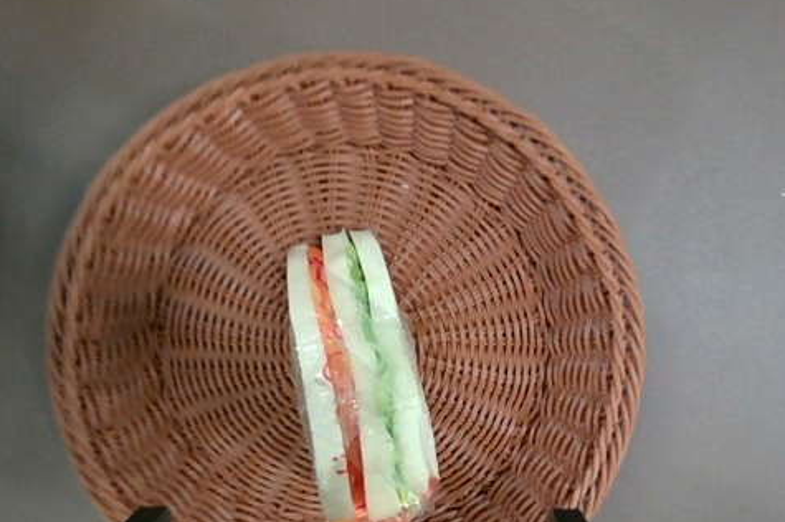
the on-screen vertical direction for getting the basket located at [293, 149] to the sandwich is down
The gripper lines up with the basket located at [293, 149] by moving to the left.
